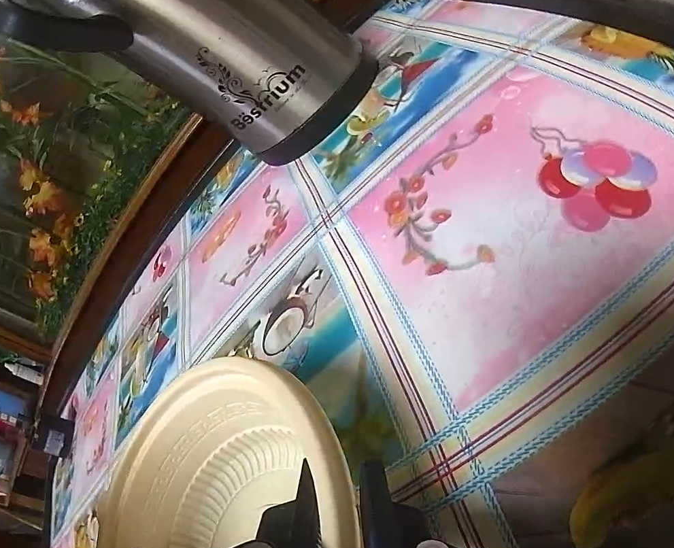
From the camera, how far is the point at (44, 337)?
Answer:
122.2 centimetres
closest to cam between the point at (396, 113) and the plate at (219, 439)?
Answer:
the plate at (219, 439)
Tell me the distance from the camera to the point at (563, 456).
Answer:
8.7 centimetres
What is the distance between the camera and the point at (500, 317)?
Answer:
12.2 centimetres
